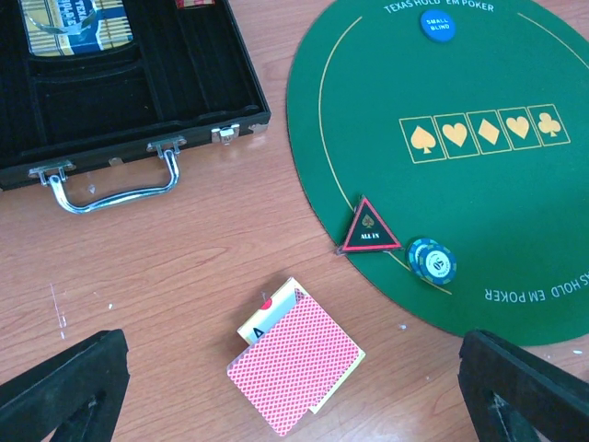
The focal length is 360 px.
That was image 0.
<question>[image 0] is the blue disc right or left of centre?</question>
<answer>right</answer>
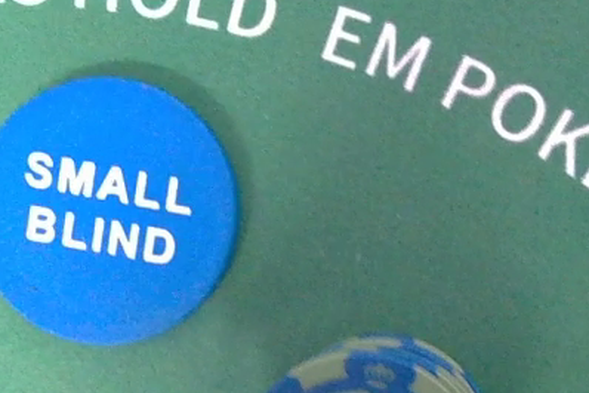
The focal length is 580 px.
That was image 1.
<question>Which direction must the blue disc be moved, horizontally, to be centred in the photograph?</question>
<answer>right</answer>
